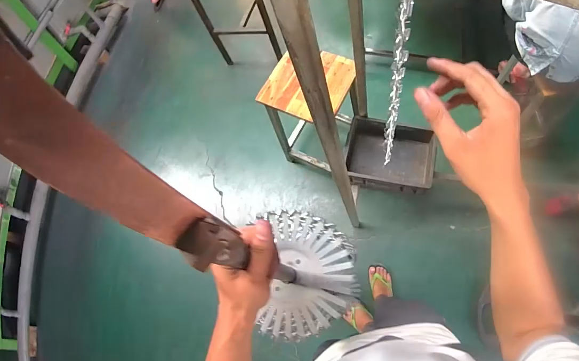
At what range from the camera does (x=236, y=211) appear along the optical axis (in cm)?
173.4

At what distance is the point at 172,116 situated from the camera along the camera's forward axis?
2023 millimetres

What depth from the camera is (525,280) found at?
0.287 meters

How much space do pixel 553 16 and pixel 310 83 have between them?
2.941 ft

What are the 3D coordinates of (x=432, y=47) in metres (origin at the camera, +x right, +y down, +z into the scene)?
(0.780, -0.734, 1.590)

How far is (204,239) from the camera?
0.731 feet

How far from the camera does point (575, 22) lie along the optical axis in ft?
2.033

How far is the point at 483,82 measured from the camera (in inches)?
9.46

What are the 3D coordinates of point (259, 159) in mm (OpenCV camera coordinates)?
(-166, -116, 1811)

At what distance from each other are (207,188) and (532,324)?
66.78 inches

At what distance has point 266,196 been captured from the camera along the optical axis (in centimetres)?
174.2

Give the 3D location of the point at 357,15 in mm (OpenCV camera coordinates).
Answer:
(162, -418, 744)

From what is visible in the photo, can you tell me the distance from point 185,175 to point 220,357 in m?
1.631

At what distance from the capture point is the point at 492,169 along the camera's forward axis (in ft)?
0.833

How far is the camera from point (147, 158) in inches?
77.82
